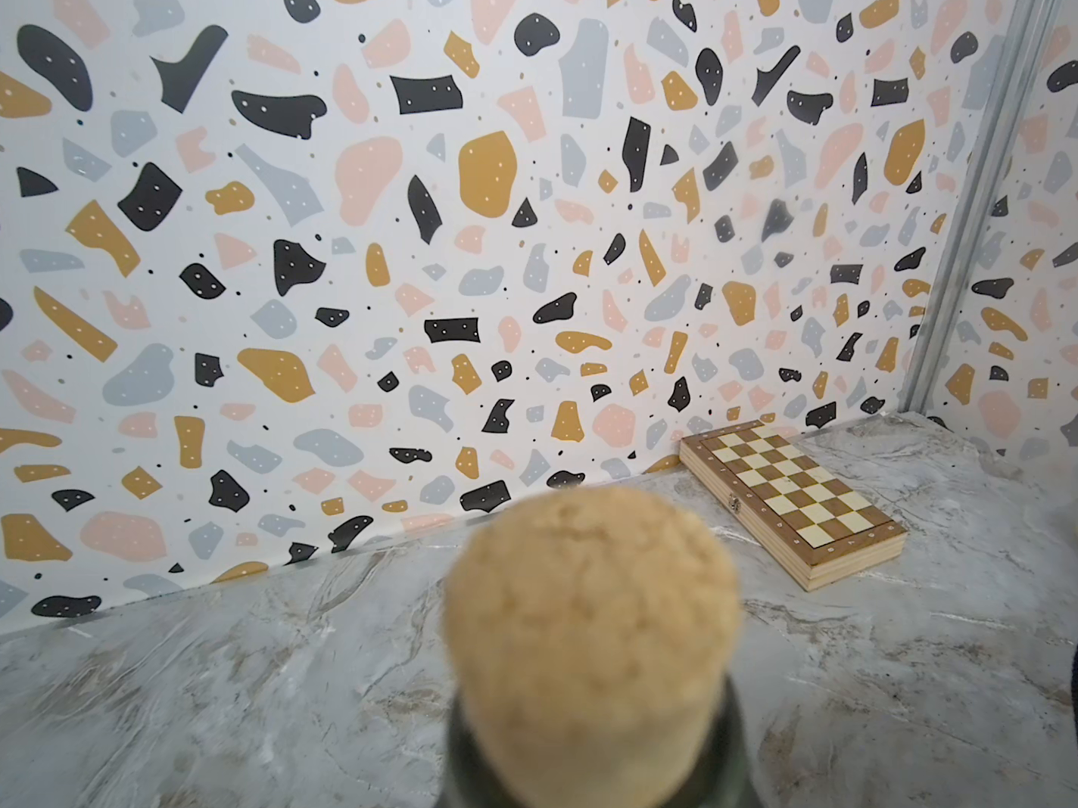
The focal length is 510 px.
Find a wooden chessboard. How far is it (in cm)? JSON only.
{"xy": [815, 523], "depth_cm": 51.6}
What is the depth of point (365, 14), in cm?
38.3
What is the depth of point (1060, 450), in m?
0.646
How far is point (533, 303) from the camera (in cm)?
52.7
